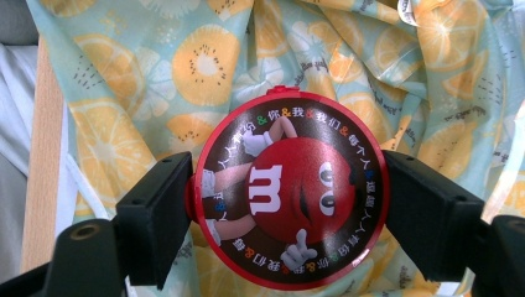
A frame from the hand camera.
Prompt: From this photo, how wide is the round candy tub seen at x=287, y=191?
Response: 6.3 centimeters

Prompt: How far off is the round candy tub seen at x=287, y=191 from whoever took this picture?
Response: 8.6 centimeters

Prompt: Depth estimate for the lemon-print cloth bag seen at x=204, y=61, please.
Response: 15.8 centimeters

